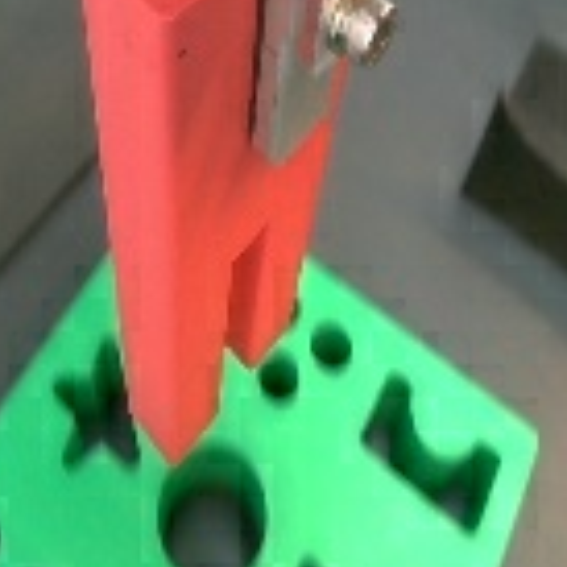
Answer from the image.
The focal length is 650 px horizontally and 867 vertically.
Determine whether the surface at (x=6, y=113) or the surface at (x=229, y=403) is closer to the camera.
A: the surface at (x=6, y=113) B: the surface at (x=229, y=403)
B
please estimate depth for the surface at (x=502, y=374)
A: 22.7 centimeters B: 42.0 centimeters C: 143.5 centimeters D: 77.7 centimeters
B
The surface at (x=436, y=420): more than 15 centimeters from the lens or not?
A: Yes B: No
A
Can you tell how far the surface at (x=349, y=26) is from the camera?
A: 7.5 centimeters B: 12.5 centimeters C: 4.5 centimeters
B
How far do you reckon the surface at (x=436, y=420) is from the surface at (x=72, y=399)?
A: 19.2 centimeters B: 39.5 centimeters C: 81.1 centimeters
A
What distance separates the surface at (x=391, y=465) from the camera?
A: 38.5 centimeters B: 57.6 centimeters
A
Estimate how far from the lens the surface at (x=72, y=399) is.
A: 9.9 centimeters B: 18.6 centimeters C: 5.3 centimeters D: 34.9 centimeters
D
